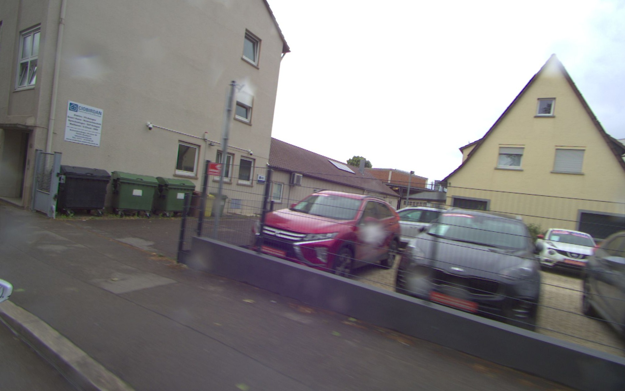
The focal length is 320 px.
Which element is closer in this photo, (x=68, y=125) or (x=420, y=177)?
(x=68, y=125)

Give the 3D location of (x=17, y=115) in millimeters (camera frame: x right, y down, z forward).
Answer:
(-9572, -2746, 10366)

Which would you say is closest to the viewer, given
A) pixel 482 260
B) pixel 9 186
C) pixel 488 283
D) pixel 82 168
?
pixel 488 283

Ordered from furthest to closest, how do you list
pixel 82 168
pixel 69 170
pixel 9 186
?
pixel 9 186, pixel 82 168, pixel 69 170

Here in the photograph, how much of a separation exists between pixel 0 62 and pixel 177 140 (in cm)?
618

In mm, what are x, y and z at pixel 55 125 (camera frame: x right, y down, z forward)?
(-7864, -2312, 9760)

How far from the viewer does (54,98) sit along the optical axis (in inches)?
377

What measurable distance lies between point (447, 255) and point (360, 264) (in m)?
2.28

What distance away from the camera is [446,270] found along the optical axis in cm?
376

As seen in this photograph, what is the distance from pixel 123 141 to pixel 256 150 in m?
6.88

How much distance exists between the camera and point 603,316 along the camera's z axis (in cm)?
527

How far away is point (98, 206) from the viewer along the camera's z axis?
10.2 m

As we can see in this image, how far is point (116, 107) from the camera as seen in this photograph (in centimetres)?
1116

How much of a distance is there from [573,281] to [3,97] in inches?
775

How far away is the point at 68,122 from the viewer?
33.0 ft

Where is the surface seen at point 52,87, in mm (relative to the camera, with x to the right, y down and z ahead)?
(-7756, -3341, 9543)

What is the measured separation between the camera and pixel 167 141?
1291cm

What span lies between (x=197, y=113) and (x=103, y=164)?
434cm

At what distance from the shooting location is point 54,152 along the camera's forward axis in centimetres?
867

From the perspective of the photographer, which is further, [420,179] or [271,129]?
[420,179]

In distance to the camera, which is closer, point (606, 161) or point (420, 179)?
point (606, 161)

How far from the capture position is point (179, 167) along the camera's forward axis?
602 inches

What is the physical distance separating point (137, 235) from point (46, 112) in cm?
502
